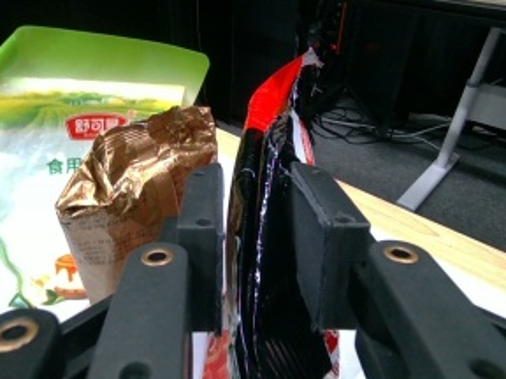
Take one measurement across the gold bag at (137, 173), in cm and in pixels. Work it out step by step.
True size ≈ 9.1 cm
Opposite edges: (72, 254), (194, 105)
Size in the image = √((194 - 72)² + (254 - 105)²) = 193 px
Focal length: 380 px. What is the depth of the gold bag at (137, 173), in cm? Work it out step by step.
Depth = focal length × true size / size in the image = 380 × 9.1 / 193 = 17.9 cm
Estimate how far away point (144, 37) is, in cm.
143.4
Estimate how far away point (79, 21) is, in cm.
124.7
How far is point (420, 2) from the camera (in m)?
0.874
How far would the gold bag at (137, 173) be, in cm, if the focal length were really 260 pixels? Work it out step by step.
Depth = focal length × true size / size in the image = 260 × 9.1 / 193 = 12.3 cm
